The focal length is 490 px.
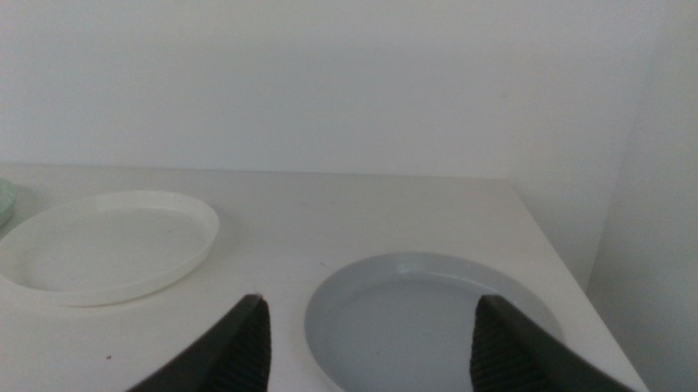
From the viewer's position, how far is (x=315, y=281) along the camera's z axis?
42.7 cm

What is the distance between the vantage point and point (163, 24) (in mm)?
566

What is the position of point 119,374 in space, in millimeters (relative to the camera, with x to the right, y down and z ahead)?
(-148, 117, 329)

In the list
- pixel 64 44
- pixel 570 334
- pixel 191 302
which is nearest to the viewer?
pixel 570 334

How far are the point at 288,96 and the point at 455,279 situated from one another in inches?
11.94

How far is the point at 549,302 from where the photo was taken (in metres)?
0.408

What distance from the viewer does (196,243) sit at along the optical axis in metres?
0.484

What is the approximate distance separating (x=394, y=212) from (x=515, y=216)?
13.6 centimetres

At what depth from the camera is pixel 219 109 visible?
1.984 feet

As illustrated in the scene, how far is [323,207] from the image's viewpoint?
22.07 inches

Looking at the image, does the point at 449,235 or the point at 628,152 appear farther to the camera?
the point at 628,152

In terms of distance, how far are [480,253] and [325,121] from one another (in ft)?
0.828

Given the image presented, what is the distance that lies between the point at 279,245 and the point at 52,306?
0.195m

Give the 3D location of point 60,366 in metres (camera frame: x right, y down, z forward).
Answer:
(-0.190, 0.113, 0.334)

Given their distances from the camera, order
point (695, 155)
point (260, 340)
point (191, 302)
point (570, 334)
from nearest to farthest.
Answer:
point (260, 340) → point (570, 334) → point (191, 302) → point (695, 155)

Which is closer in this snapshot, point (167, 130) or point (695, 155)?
point (695, 155)

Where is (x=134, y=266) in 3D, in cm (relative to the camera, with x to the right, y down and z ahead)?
(-18.7, 6.1, 44.6)

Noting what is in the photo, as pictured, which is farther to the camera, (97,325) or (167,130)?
(167,130)

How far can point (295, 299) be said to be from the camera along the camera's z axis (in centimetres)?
40.2

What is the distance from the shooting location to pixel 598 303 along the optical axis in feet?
2.201

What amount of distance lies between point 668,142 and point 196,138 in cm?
54.6

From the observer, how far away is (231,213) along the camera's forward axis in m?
0.542

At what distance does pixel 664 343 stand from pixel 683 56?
0.308 metres
